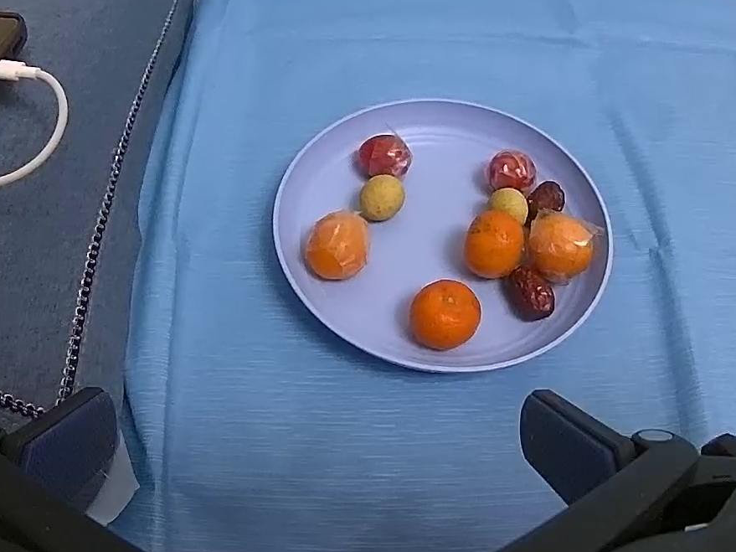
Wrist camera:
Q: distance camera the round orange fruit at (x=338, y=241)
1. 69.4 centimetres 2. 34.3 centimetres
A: 2.
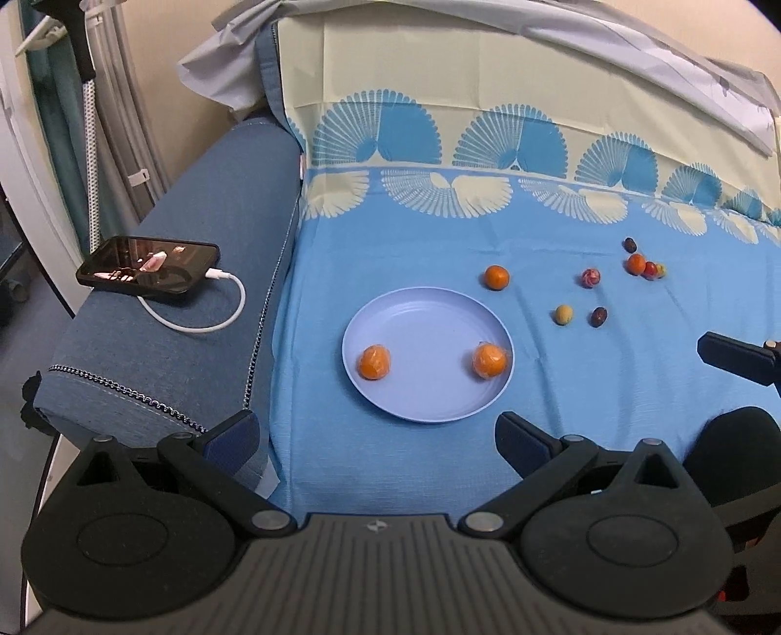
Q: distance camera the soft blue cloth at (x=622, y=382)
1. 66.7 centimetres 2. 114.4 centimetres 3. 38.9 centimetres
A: 3.
